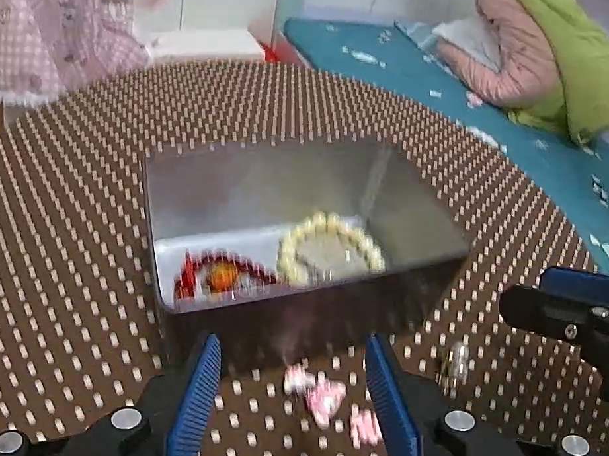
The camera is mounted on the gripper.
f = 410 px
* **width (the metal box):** 113 mm
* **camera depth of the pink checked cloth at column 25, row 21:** 591 mm
